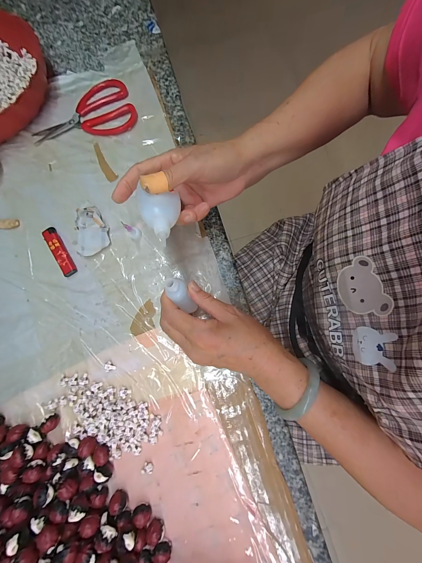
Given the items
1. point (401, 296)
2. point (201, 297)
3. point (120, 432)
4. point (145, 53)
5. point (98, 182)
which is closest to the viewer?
point (401, 296)

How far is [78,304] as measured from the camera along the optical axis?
0.315m

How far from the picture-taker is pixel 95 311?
312 millimetres

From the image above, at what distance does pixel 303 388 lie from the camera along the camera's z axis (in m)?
0.223

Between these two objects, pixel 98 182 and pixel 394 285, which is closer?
pixel 394 285

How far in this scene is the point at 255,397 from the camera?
28.8 cm

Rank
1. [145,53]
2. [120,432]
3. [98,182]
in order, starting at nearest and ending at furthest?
[120,432]
[98,182]
[145,53]

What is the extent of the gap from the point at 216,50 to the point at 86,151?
1559 mm

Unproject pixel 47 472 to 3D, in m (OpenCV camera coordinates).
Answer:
(-0.194, 0.226, 0.268)

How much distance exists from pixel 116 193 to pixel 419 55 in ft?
1.026

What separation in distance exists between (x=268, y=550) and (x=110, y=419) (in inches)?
9.23

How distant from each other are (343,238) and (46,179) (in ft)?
1.387

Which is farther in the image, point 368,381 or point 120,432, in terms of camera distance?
point 120,432

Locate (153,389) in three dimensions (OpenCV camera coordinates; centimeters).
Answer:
(-7.4, 13.8, 28.9)

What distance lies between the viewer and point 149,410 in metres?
0.284

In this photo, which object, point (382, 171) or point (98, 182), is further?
point (98, 182)

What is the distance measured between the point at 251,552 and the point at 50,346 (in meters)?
0.344

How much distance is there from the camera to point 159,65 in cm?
39.0

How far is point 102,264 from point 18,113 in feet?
0.888

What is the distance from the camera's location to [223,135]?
4.723 feet

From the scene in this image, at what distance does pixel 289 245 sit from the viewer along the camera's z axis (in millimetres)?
383

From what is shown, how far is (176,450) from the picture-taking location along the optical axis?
276 mm

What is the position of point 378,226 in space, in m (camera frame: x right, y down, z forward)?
(0.140, -0.046, 0.189)
